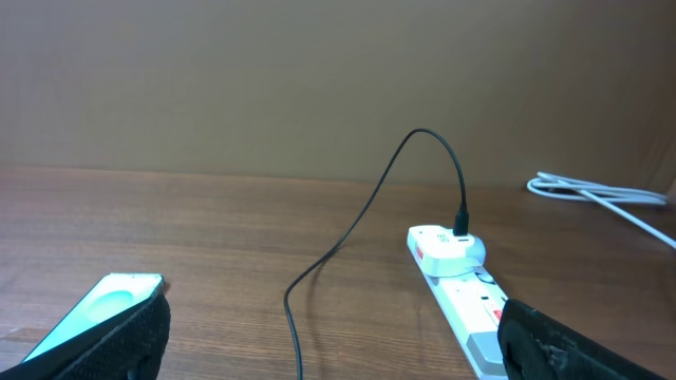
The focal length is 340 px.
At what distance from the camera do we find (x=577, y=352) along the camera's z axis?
0.215 ft

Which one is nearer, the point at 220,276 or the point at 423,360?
the point at 423,360

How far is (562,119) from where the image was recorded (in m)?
0.579

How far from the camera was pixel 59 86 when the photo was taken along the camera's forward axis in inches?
23.73

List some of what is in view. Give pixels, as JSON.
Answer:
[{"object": "cable", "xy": [373, 195]}]

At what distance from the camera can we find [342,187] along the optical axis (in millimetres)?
618

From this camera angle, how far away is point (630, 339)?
322 mm

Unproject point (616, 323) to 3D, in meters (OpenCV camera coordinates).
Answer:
(0.282, 0.134, 0.340)

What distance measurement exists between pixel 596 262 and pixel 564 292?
0.095 meters

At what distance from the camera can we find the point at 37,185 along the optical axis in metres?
0.596

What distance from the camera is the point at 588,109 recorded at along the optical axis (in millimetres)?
569

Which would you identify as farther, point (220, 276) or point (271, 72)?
point (271, 72)

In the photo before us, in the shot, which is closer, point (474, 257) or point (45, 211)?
point (474, 257)

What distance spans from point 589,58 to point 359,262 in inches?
19.30

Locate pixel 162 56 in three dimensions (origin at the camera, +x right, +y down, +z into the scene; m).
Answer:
(-0.289, -0.223, 0.571)

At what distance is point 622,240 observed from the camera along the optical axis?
48.2 cm

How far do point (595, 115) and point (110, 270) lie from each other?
0.756 m

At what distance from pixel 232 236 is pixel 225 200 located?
0.380ft
